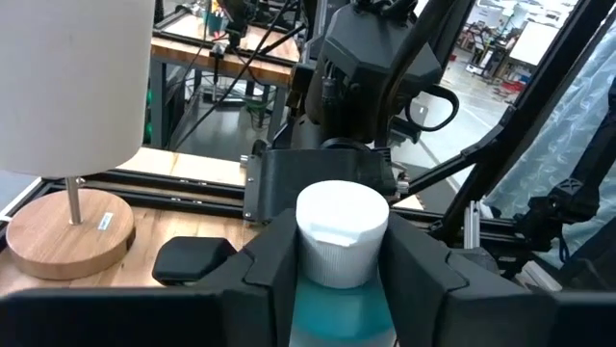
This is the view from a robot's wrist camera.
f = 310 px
**Question:** Please tell me whether the blue bottle at pixel (338, 304) or the spot at pixel (154, 135) is farther from the camera. Reply in plain English.
**Answer:** As for the blue bottle at pixel (338, 304) and the spot at pixel (154, 135), the farther away is the spot at pixel (154, 135).

**Question:** Please tell me whether the spot at pixel (477, 243) or the spot at pixel (173, 126) is farther from the camera. Reply in plain English.
**Answer:** As for the spot at pixel (477, 243) and the spot at pixel (173, 126), the farther away is the spot at pixel (173, 126).

**Question:** Please tell me whether the spot at pixel (467, 150) or the spot at pixel (75, 250) is farther from the camera. Reply in plain English.
**Answer:** As for the spot at pixel (467, 150) and the spot at pixel (75, 250), the farther away is the spot at pixel (467, 150).

**Question:** Please tell me whether the spot at pixel (115, 227) or the spot at pixel (422, 182) is farther from the camera. Reply in plain English.
**Answer:** As for the spot at pixel (115, 227) and the spot at pixel (422, 182), the farther away is the spot at pixel (422, 182).

**Question:** Distance of the blue bottle at pixel (338, 304) relative to the spot at pixel (467, 150)? Roughly is fine. Reply in plain English.
**Answer:** The actual distance between the spot at pixel (467, 150) and the blue bottle at pixel (338, 304) is close to 53 cm.

